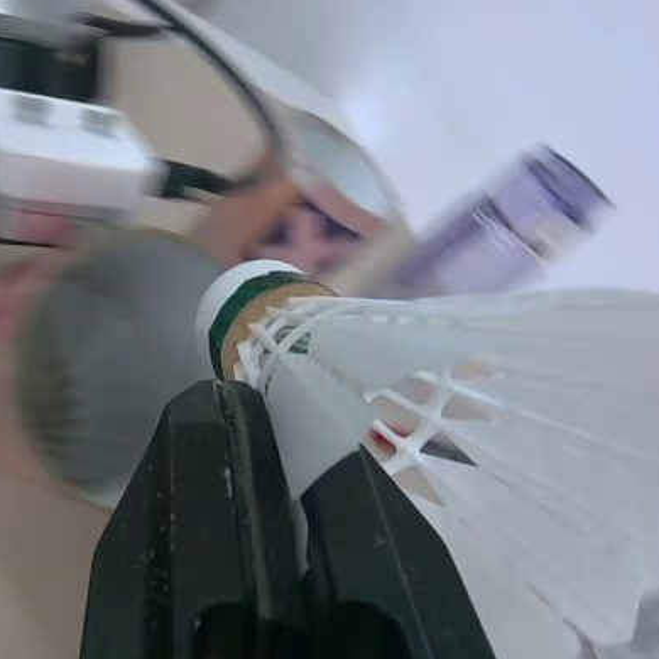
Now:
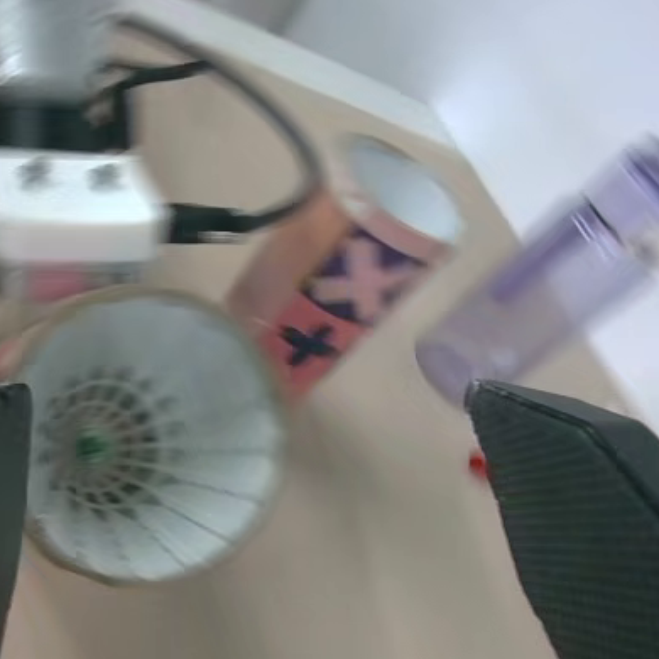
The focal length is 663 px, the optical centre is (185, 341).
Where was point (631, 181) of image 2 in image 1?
[526, 182]
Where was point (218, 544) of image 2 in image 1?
hidden
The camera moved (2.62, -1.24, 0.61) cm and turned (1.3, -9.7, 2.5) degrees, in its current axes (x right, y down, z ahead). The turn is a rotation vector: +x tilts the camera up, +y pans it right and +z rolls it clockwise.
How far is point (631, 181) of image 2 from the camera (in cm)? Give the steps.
In image 1: (526, 182)
Lens distortion: too large to triangulate
Estimated depth: about 36.4 cm
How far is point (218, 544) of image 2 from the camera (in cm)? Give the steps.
In image 1: hidden, so can't triangulate
Estimated depth: about 16.1 cm
